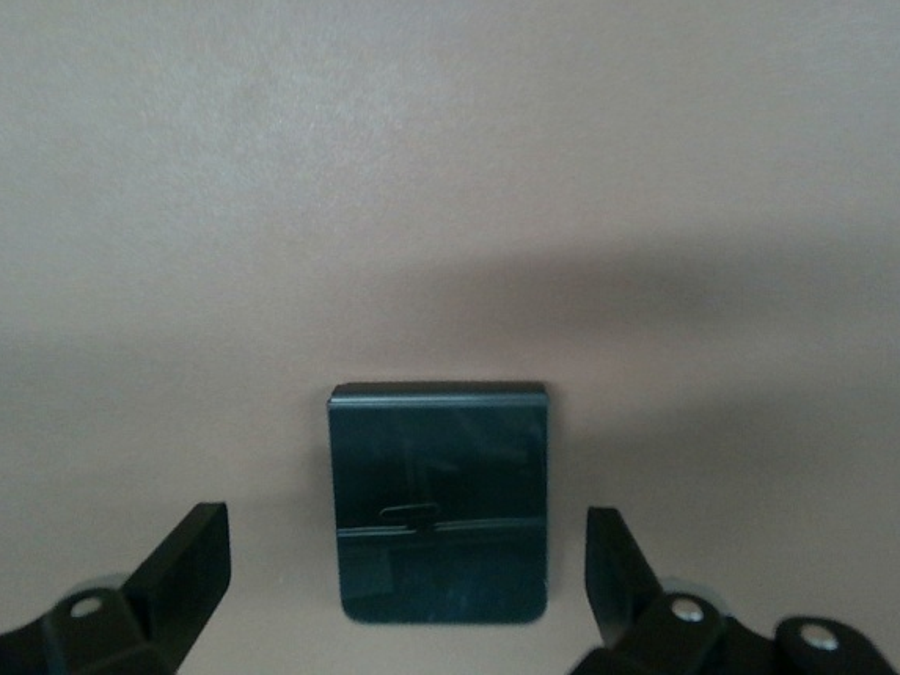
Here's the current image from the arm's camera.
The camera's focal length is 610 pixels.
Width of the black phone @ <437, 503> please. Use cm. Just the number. 6.9
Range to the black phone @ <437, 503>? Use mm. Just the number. 195
